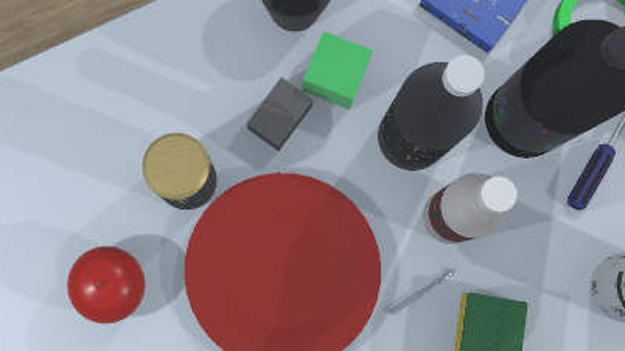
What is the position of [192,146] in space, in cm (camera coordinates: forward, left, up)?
(92.9, 11.7, 2.8)

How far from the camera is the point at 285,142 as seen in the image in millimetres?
1051

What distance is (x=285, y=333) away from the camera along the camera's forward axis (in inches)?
40.32

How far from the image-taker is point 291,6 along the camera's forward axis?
1071mm

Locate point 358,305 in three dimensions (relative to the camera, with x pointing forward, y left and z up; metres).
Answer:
(1.023, -0.048, -0.137)

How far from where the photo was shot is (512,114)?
95.6 centimetres

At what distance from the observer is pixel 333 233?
3.407ft

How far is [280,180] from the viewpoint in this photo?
1034 millimetres

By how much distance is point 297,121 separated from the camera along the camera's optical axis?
1030 millimetres

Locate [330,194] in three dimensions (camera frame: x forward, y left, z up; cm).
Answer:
(103.4, -1.9, -2.1)

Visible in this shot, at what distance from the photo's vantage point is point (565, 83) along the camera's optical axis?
0.82 m

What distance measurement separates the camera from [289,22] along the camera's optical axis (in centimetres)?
100.6
